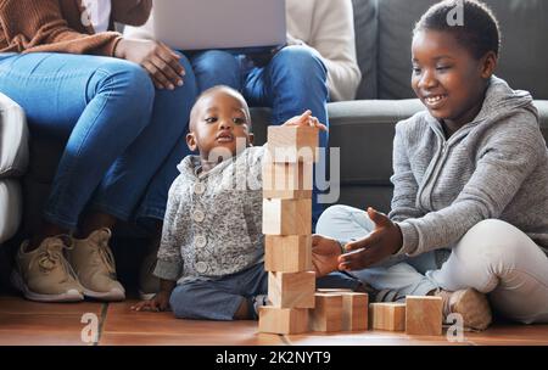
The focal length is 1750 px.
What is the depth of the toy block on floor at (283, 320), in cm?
305.4
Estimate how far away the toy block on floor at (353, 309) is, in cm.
312.8
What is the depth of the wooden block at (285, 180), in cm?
302.3
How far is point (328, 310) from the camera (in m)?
3.092
